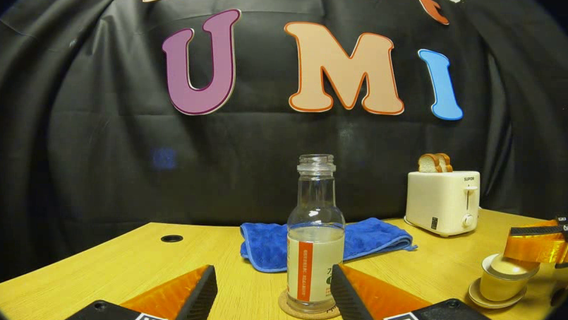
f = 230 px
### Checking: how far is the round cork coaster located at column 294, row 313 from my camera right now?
18.5 cm.

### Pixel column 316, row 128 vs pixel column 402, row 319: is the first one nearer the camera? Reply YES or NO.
NO.

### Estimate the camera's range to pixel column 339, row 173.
57.4 cm.

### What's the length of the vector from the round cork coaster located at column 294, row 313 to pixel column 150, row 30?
88.6 cm.

